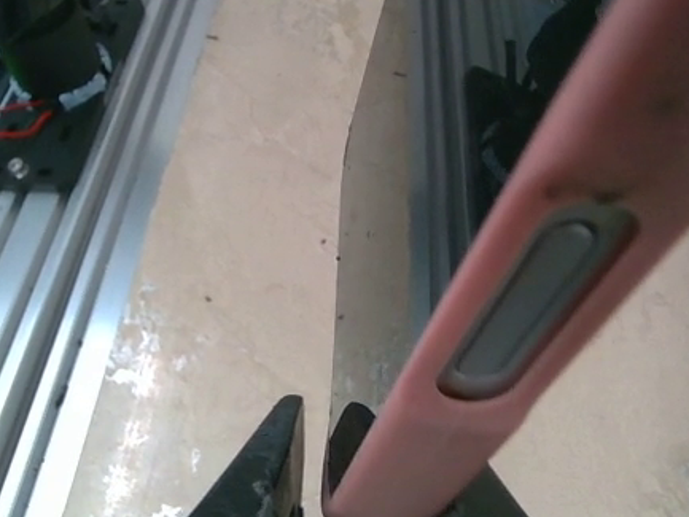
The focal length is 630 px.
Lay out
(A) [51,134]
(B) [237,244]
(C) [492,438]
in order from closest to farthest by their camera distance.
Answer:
1. (C) [492,438]
2. (B) [237,244]
3. (A) [51,134]

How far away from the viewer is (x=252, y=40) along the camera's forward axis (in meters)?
0.484

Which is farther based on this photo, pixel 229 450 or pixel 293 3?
pixel 293 3

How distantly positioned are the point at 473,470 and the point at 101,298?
1.119 ft

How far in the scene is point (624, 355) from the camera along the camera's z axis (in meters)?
0.336

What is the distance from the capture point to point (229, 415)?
1.078 feet

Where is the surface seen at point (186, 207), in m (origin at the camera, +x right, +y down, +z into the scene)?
(-0.100, -0.033, 0.401)

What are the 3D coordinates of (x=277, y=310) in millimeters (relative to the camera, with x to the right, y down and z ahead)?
(-38, 29, 359)

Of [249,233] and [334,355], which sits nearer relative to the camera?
[334,355]

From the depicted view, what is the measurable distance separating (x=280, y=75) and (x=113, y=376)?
0.245 m

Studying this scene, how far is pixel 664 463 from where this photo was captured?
0.307 meters

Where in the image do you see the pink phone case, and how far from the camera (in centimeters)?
[567,190], 4.4 centimeters

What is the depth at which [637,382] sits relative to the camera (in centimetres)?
32.8

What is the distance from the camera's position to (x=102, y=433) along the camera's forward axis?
1.071 ft

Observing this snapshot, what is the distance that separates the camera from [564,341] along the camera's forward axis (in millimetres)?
52

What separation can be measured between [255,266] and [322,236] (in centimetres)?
4.4

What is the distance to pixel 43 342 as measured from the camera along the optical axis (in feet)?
1.166

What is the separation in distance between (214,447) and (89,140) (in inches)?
9.29
